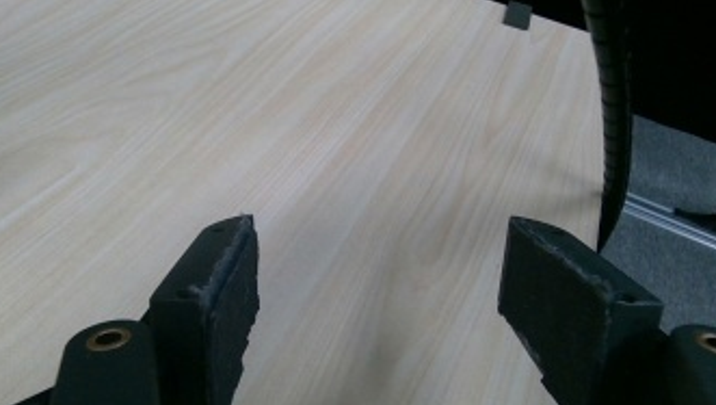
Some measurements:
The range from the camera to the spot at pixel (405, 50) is 32.9 centimeters.
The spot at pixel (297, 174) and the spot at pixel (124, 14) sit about 18.1 centimeters from each other.
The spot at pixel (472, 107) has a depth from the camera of 29.5 centimeters.
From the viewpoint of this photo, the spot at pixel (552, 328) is 8.5 centimeters away.
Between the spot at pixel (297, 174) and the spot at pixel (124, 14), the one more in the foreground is the spot at pixel (297, 174).
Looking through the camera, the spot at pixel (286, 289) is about 18.3 centimeters away.
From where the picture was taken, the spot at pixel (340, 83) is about 28.8 centimeters away.
